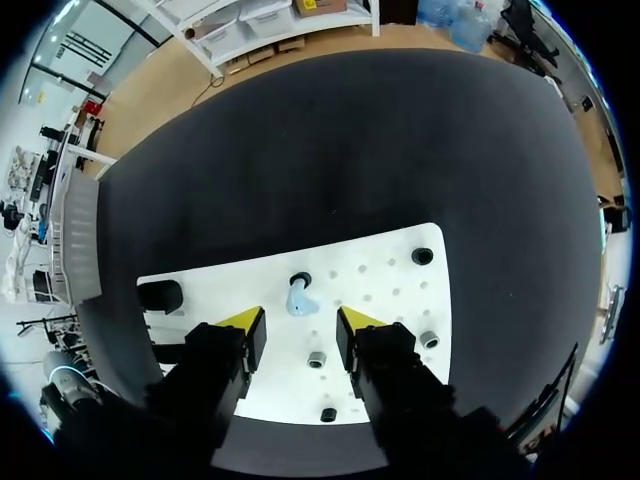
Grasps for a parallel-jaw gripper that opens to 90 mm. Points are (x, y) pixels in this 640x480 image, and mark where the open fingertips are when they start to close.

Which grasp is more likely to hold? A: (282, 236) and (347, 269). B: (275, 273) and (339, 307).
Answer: B

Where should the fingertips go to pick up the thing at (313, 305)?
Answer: [[281, 300], [333, 278]]

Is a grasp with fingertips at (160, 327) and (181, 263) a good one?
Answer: Yes

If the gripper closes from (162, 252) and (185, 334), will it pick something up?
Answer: Yes

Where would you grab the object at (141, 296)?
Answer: [[160, 268], [170, 319]]

